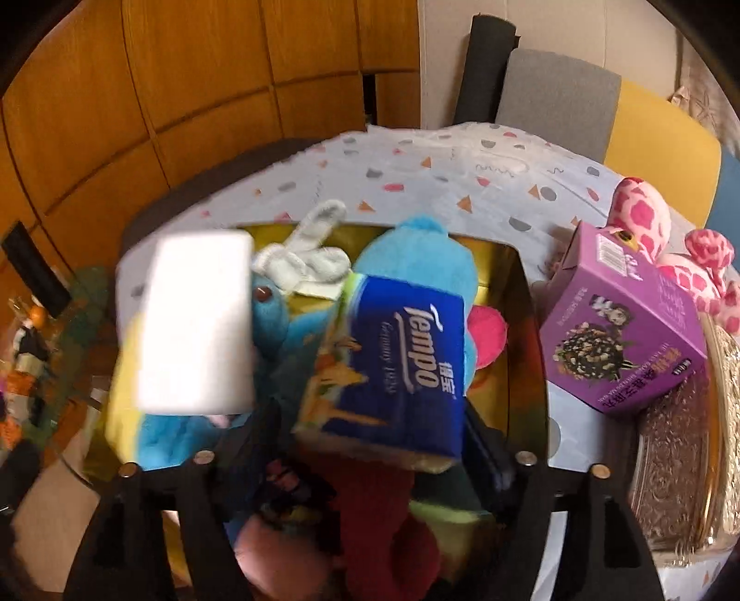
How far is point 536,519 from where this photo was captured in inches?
1.74

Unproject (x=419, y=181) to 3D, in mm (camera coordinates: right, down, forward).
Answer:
(82, -209, 378)

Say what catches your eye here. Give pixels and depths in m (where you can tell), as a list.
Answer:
- blue plush (416, 259): 0.168 m
- white sponge (199, 324): 0.115 m
- gold tray (527, 324): 0.164 m
- blue tissue pack (393, 365): 0.094 m
- purple box (625, 324)

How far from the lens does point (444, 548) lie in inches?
4.87

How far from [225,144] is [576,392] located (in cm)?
93.9

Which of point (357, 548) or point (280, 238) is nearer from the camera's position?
point (357, 548)

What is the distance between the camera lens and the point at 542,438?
0.11 meters

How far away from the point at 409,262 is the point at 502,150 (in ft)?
1.58

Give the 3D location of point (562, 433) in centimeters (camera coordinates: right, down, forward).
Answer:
(14.4, 8.1, 15.7)

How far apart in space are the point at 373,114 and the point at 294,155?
675 millimetres

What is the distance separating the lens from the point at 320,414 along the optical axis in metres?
0.08

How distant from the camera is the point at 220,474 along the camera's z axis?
0.06 m

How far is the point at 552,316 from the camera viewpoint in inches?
5.73

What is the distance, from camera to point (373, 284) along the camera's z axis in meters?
0.12

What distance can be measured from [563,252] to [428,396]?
0.997 feet

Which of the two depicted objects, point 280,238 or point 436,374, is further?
point 280,238

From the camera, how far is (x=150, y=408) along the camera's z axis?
97mm
